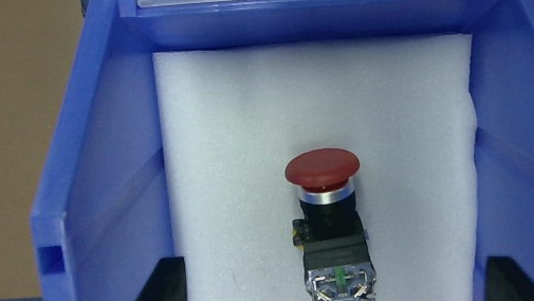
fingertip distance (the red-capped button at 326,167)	8.8 cm.
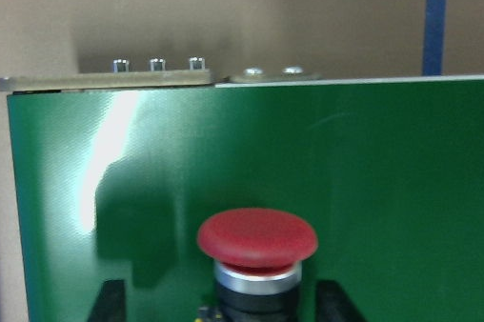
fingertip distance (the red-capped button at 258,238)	2.5 cm.
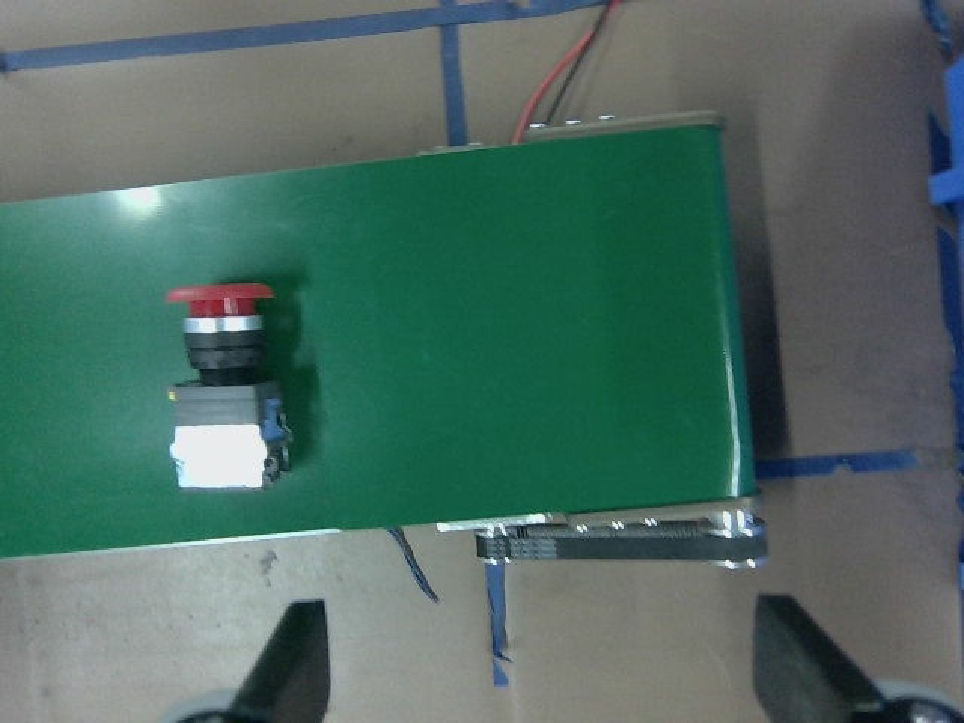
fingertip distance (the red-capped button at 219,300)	18.7 cm.
